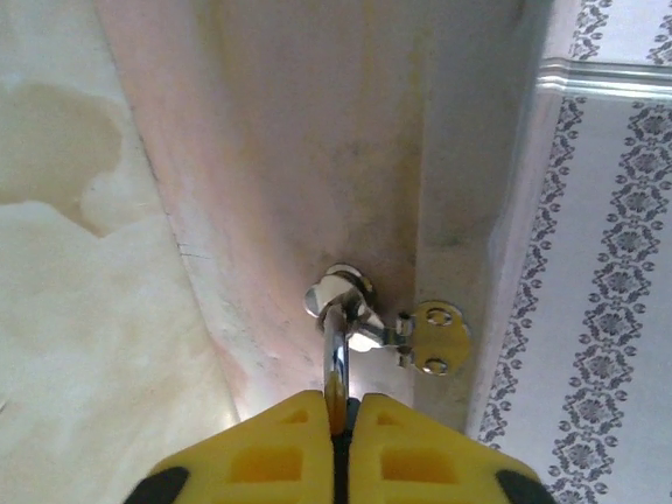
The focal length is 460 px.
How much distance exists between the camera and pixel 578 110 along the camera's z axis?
2.319 ft

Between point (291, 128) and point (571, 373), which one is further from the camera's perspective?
point (571, 373)

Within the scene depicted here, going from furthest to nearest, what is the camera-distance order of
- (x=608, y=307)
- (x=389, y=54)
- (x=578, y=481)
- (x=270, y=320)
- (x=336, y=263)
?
(x=608, y=307), (x=578, y=481), (x=270, y=320), (x=336, y=263), (x=389, y=54)

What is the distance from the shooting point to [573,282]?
64.9cm

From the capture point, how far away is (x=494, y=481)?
0.200ft

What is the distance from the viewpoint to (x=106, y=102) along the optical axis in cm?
9.9

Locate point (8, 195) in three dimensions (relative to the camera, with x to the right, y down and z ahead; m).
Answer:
(-0.061, -0.011, 0.086)

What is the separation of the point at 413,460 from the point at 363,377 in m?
0.05

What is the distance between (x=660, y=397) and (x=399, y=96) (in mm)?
684

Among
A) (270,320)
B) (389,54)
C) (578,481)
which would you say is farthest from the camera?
(578,481)

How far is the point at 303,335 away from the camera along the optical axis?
0.410 feet

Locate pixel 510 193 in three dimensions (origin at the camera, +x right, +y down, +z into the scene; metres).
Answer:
(0.028, -0.009, 0.072)

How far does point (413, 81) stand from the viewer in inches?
2.72

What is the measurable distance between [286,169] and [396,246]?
0.088ft

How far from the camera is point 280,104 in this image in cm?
8.3

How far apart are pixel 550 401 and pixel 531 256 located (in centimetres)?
20.6

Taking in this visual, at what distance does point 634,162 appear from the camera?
661 millimetres

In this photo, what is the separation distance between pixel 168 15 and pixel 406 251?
0.06m

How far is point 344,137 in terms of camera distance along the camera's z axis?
0.265 ft

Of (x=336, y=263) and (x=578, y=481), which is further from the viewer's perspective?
(x=578, y=481)

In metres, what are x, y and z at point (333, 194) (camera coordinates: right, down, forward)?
(-0.001, -0.011, 0.090)

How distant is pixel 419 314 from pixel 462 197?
0.03m

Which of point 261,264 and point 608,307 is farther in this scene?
point 608,307
